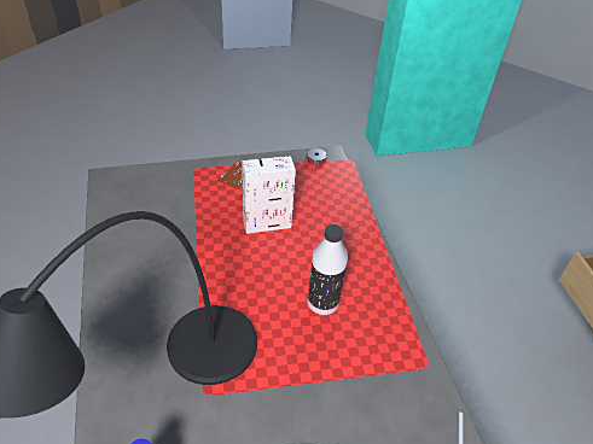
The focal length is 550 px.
The camera depth at the point at x=562, y=262 is 228 cm.
The card @ x=233, y=175 and the box @ x=268, y=193 are 22 cm apart.
Looking at the point at x=484, y=94 and the point at x=517, y=313, what sits nearer the lens is the point at x=517, y=313.
As far as I can tell, the box @ x=268, y=193 is 109 cm from the camera.
Measured from the camera, the bottle @ x=327, y=272 is 93 cm away.
When the card @ x=233, y=175 and the point at x=23, y=430 are compared by camera distance, the farther is the point at x=23, y=430.
The range from the camera to the point at x=0, y=211 is 230 cm.
